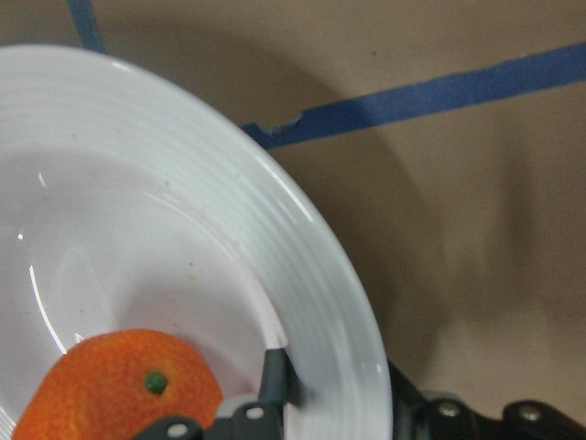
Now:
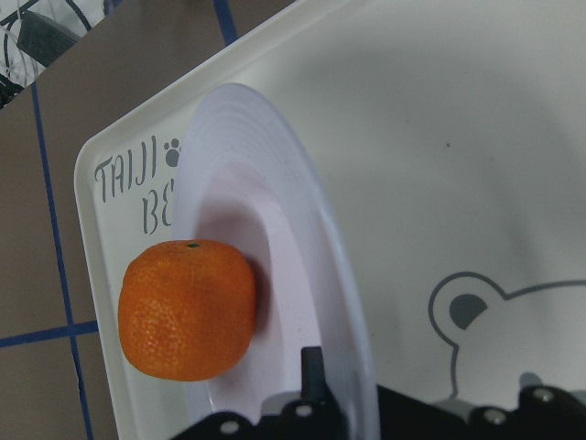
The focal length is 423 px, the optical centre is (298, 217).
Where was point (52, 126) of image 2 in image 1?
out of view
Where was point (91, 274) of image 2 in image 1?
out of view
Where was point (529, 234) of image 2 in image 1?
out of view
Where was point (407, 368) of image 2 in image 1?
out of view
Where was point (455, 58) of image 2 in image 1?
out of view
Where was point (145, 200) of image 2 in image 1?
out of view
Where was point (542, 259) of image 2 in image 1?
out of view
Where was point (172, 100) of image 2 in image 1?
out of view
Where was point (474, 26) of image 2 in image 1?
out of view
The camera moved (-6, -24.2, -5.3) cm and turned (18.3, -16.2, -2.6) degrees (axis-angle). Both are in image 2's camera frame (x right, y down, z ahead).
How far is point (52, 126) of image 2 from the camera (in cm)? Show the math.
Same point in image 1: out of view, so can't triangulate
Estimated depth ≈ 39.0 cm
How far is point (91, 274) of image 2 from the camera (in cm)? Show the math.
Same point in image 1: out of view, so can't triangulate
Estimated depth ≈ 34.1 cm
